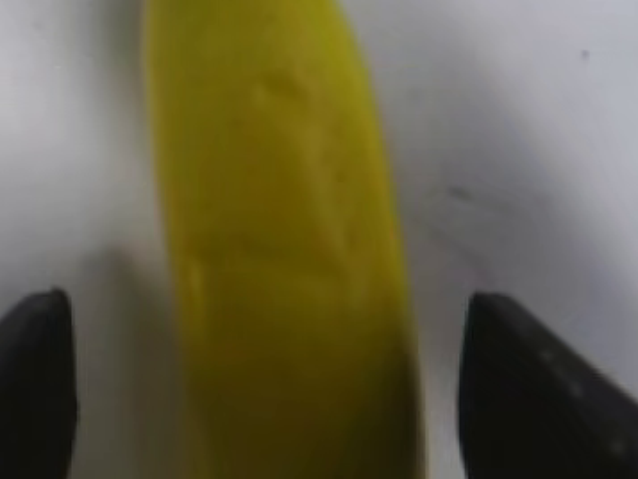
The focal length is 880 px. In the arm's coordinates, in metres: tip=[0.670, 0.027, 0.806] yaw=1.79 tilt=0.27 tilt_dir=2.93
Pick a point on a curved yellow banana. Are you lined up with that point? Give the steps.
Curved yellow banana: pixel (283, 243)
Going straight down, the gripper lands at: (267, 379)
Offset right in the image ≈ 0.001 m
Offset up in the image ≈ 0.021 m
Image right, in the arm's axes = (cos(yaw), sin(yaw)) = (cos(1.79), sin(1.79)) = (-0.217, 0.976)
Image up, in the arm's axes = (-sin(yaw), cos(yaw)) = (-0.976, -0.217)
Move = offset right * image right + offset up * image up = 0.001 * (-0.217, 0.976) + 0.021 * (-0.976, -0.217) = (-0.021, -0.004) m
Target = tip + move = (0.670, 0.027) + (-0.021, -0.004) = (0.649, 0.023) m
Distance to move = sqrt((-0.021)^2 + (-0.004)^2) = 0.021 m
Lined up (within 0.02 m)? 0.021 >= 0.02, so no
